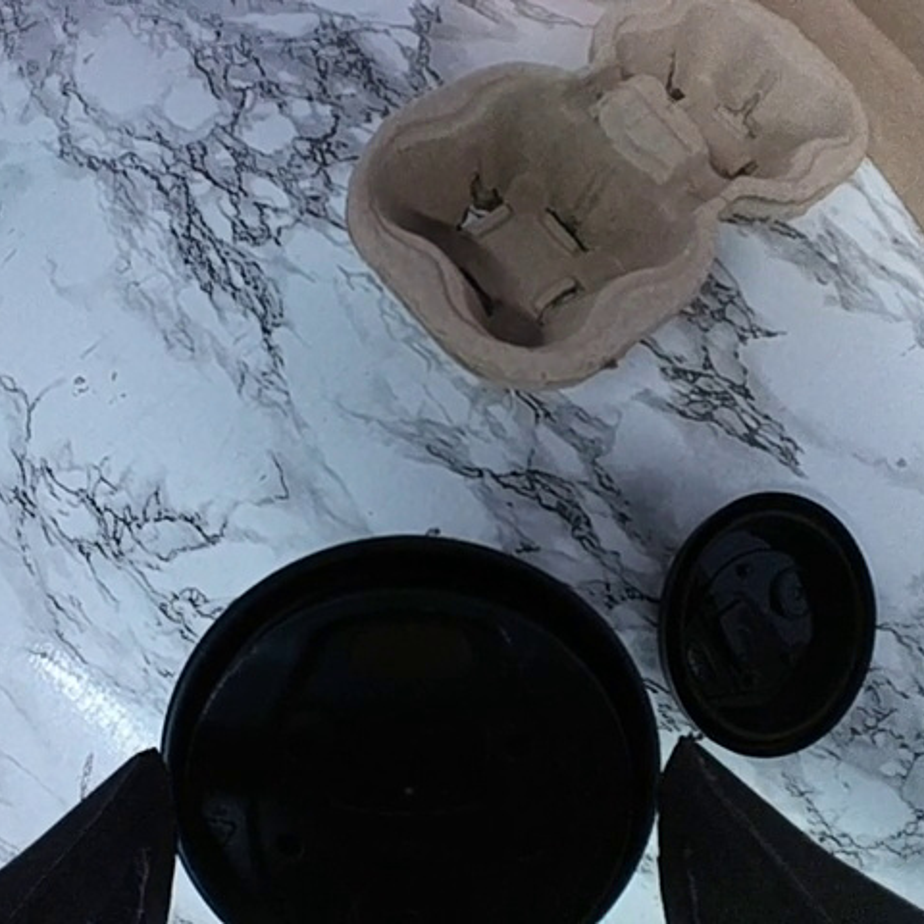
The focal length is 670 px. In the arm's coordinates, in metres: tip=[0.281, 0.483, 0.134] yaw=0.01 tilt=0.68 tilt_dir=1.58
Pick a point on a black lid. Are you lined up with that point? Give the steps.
Black lid: pixel (769, 591)
Going straight down, the gripper lands at: (416, 793)
Offset right in the image ≈ 0.129 m
Offset up in the image ≈ 0.028 m
Image right, in the arm's axes = (cos(yaw), sin(yaw)) = (cos(0.01), sin(0.01)) = (1.000, 0.010)
Image up, in the arm's axes = (-sin(yaw), cos(yaw)) = (-0.010, 1.000)
Move = offset right * image right + offset up * image up = 0.129 * (1.000, 0.010) + 0.028 * (-0.010, 1.000) = (0.129, 0.029) m
New position = tip + move = (0.281, 0.483) + (0.129, 0.029) = (0.410, 0.512) m
Distance to move = sqrt(0.129^2 + 0.029^2) = 0.132 m
Lined up (within 0.02 m)? 0.132 >= 0.02, so no
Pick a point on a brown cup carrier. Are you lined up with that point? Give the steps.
Brown cup carrier: pixel (538, 206)
Going straight down, the gripper lands at: (416, 793)
Offset right in the image ≈ 0.049 m
Offset up in the image ≈ 0.172 m
Image right, in the arm's axes = (cos(yaw), sin(yaw)) = (cos(0.01), sin(0.01)) = (1.000, 0.010)
Image up, in the arm's axes = (-sin(yaw), cos(yaw)) = (-0.010, 1.000)
Move = offset right * image right + offset up * image up = 0.049 * (1.000, 0.010) + 0.172 * (-0.010, 1.000) = (0.047, 0.172) m
New position = tip + move = (0.281, 0.483) + (0.047, 0.172) = (0.328, 0.655) m
Distance to move = sqrt(0.047^2 + 0.172^2) = 0.178 m
Lined up (within 0.02 m)? 0.178 >= 0.02, so no
